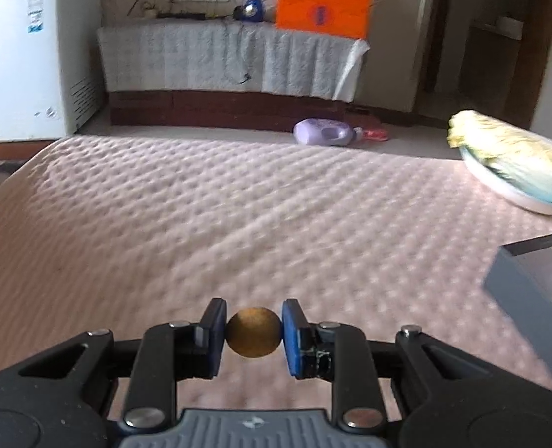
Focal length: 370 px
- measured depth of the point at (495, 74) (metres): 2.580
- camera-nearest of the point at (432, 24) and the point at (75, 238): point at (75, 238)
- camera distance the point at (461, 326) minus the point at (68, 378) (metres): 0.176
